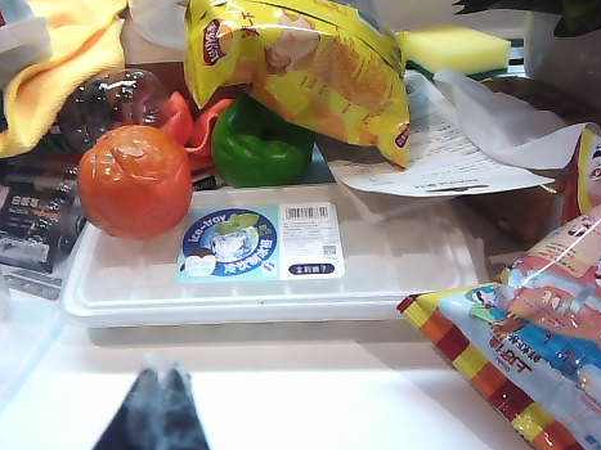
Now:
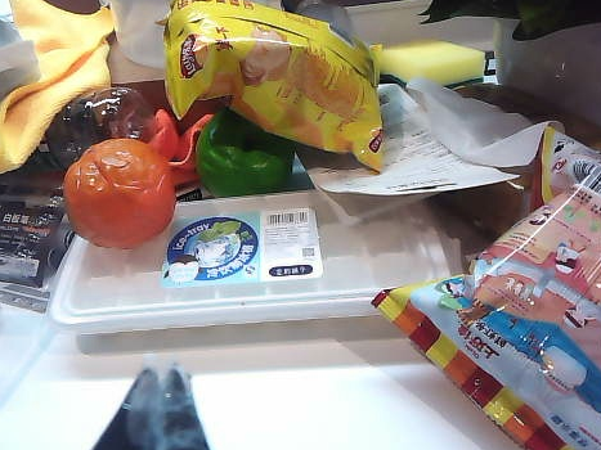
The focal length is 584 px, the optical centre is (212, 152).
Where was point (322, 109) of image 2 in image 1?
[348, 102]
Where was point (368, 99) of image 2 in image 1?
[396, 92]
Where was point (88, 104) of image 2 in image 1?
[102, 86]
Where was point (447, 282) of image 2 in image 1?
[477, 290]
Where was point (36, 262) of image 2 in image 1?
[46, 248]
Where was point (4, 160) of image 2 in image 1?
[15, 142]
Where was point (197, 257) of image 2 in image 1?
[214, 251]
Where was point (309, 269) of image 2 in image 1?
[330, 268]
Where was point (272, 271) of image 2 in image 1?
[291, 269]
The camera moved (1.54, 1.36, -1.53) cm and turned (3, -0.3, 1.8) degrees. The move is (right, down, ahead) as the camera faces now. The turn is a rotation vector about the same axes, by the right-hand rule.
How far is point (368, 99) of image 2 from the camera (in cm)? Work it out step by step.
Same point in image 1: (396, 92)
Lens distortion: small
Without the rotation = (396, 92) rotated by (-3, 0.3, -1.8) degrees = (397, 117)
Shift in x = 397 - 368 = 29 px
Pixels from centre = 397 - 212 = 185 px
Depth = (focal length × move right - pixels from centre × move ahead) / shift = (584 × 1.54 - 185 × (-1.53)) / 29 = (899.36 - (-283.05)) / 29 = 1182.41 / 29 = 40.8 cm
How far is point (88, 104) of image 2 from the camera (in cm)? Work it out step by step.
Same point in image 1: (102, 86)
Lens distortion: small
Without the rotation = (102, 86) rotated by (-3, 0.3, -1.8) degrees = (104, 120)
Shift in x = 104 - 88 = 16 px
Pixels from centre = 104 - 212 = -108 px
Depth = (focal length × move right - pixels from centre × move ahead) / shift = (584 × 1.54 - (-108) × (-1.53)) / 16 = (899.36 - 165.24) / 16 = 734.12 / 16 = 45.9 cm
